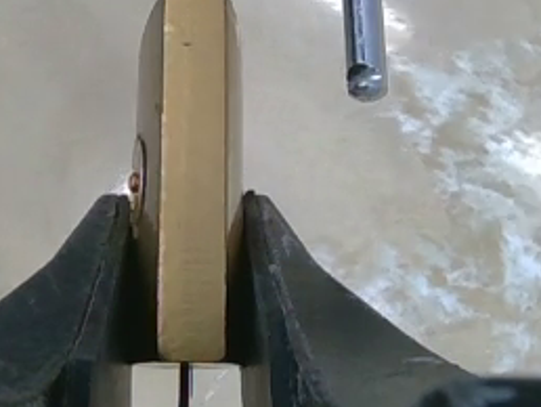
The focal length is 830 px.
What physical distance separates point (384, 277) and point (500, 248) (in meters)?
0.046

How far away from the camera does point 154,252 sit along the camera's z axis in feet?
0.351

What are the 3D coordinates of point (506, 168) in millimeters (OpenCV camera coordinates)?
(92, -14, 333)

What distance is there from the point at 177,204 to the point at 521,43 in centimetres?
26.2

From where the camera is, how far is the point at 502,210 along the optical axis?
33.3cm

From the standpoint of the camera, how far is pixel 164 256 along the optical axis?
103 mm

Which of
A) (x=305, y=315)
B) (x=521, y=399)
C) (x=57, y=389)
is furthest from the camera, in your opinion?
(x=305, y=315)

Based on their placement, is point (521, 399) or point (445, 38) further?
point (445, 38)

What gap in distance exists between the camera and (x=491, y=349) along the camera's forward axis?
0.333 meters

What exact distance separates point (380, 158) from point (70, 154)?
0.468 ft

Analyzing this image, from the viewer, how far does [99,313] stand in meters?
0.091

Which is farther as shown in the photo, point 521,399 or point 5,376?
point 5,376

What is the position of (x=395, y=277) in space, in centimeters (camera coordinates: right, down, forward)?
(4.9, 2.9, 34.3)

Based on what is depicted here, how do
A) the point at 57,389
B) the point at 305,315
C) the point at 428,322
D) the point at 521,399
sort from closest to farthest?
the point at 521,399 → the point at 57,389 → the point at 305,315 → the point at 428,322

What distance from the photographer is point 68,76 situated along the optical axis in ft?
1.251

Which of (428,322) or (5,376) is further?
(428,322)

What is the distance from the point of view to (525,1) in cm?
33.3

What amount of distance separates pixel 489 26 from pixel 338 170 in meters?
0.085

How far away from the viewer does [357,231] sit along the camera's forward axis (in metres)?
0.347

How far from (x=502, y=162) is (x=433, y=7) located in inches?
2.72

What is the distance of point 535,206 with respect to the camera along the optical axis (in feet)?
1.085

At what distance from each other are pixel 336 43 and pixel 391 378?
11.39 inches

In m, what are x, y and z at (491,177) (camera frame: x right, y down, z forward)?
(0.087, -0.011, 0.335)
